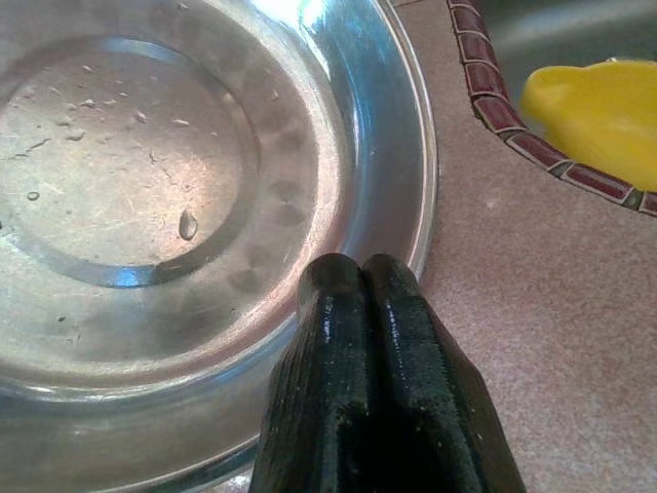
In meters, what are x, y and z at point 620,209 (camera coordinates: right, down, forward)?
(0.083, -0.011, 0.117)

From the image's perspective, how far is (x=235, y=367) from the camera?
0.394 ft

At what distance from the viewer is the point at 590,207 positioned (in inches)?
4.71

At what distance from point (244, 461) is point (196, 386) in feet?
0.112

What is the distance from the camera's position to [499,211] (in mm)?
126

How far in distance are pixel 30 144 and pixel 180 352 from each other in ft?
0.276

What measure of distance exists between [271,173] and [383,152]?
4.0cm

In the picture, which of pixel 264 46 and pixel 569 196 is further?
pixel 264 46

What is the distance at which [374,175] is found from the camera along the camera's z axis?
142mm

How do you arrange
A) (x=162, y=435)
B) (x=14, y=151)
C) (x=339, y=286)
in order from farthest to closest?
(x=14, y=151) → (x=162, y=435) → (x=339, y=286)

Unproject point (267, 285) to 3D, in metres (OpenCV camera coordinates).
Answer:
(-0.021, 0.012, 0.133)

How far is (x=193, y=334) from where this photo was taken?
12.7 cm

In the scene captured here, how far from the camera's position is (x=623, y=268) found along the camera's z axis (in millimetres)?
110

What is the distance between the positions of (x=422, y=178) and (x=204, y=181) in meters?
0.073

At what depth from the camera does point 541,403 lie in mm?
101

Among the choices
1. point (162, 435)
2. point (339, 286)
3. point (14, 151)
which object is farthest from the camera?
point (14, 151)

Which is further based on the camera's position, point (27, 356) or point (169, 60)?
point (169, 60)

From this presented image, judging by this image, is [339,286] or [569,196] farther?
[569,196]

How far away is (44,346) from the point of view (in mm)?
120

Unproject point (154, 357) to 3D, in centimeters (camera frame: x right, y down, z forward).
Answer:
(-5.3, 3.3, 12.3)

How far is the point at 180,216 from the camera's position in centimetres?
13.6

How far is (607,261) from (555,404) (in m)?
0.042

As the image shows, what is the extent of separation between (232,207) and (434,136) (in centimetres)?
7.2
